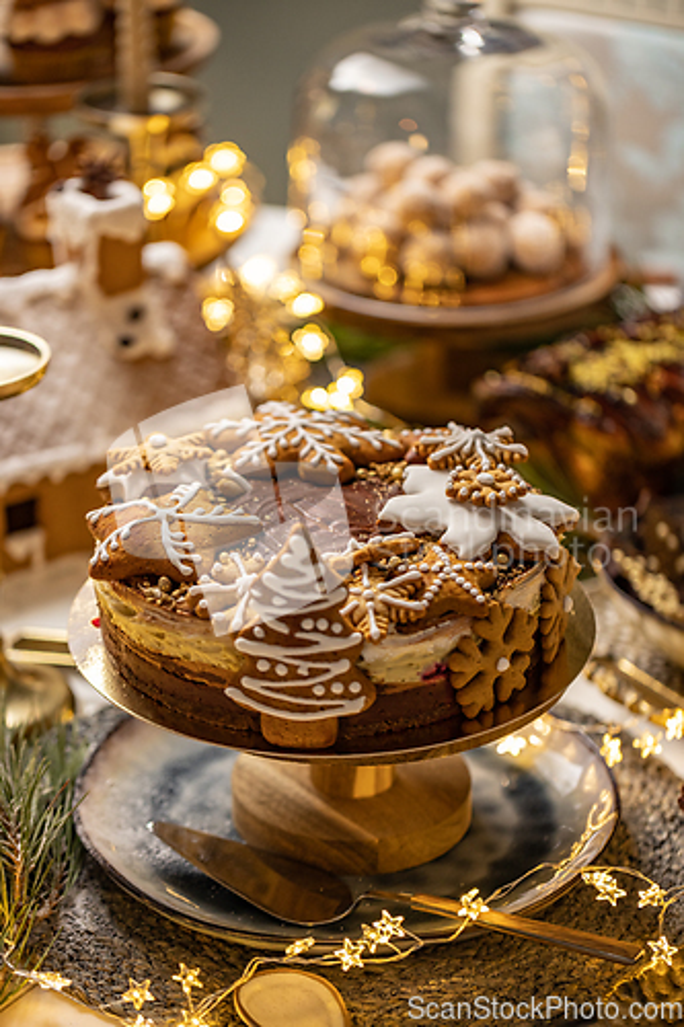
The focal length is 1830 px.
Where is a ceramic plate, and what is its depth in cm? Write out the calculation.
Location: (485, 857)
Edge pixels: (79, 828), (613, 828)
Span in the image = 613 − 79 = 534 px
Real span ≈ 28.9 cm
Depth = focal length × real span ÷ span in the image = 1830 × 28.9 ÷ 534 = 99.0 cm
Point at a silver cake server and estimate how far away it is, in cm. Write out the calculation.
Location: (337, 898)
Edge pixels: (157, 837), (637, 956)
Span in the image = √((637 − 157)² + (956 − 837)²) = 495 px
Real span ≈ 25.2 cm
Depth = focal length × real span ÷ span in the image = 1830 × 25.2 ÷ 495 = 93.2 cm
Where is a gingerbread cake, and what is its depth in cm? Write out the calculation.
Location: (327, 576)
Edge pixels: (93, 563), (570, 584)
Span in the image = √((570 − 93)² + (584 − 563)²) = 477 px
Real span ≈ 23.0 cm
Depth = focal length × real span ÷ span in the image = 1830 × 23.0 ÷ 477 = 88.2 cm
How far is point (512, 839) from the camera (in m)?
0.980
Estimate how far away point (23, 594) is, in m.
1.217
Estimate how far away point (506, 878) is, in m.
0.948
